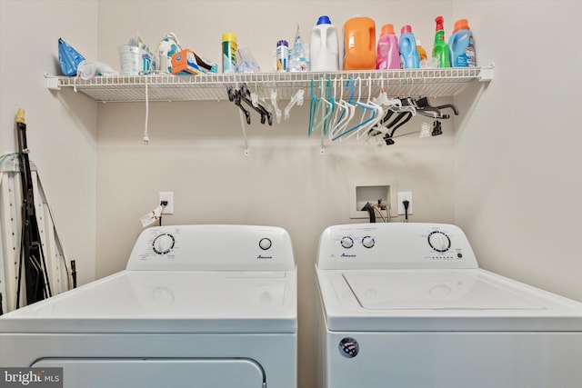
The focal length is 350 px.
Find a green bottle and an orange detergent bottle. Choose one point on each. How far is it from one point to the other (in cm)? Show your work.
Green bottle: pixel (441, 45), depth ~ 171.2 cm
Orange detergent bottle: pixel (359, 44), depth ~ 166.6 cm
Difference across the image ~ 40.9 cm
Depth difference = 171.2 - 166.6 = 4.6 cm
Total distance = sqrt(difference across the image**2 + depth difference**2) = sqrt(40.9**2 + 4.6**2) = 41.2 cm
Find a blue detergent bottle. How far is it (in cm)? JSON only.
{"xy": [462, 45], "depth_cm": 171.0}
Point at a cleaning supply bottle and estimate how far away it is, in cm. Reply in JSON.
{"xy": [324, 46], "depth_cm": 167.9}
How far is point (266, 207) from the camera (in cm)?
196.8
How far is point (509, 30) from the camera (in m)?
1.51
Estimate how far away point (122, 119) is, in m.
1.98
